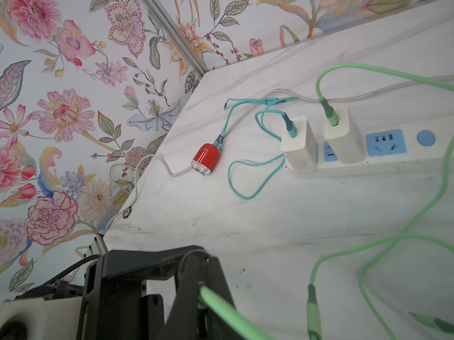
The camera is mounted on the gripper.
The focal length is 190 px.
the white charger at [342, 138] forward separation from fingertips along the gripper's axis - 0.145 metres
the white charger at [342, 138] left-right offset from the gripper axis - right: 0.158 metres
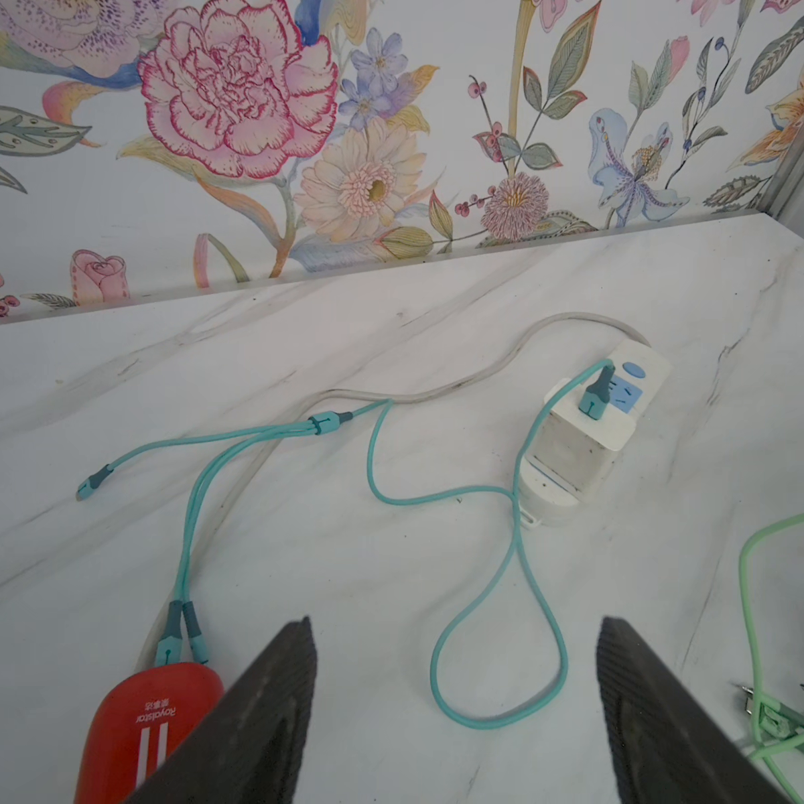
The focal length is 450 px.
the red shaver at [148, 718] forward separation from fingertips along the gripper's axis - 0.054 metres
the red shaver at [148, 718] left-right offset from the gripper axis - left: 0.136 metres
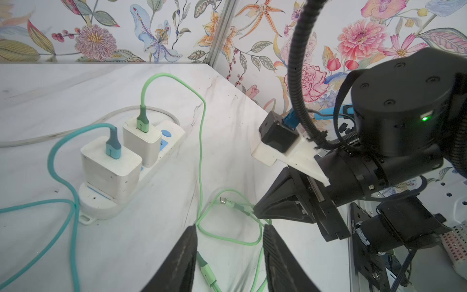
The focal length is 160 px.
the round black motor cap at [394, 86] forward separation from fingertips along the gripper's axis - 0.070 metres
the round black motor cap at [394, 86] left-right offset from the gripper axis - right: 0.127 metres
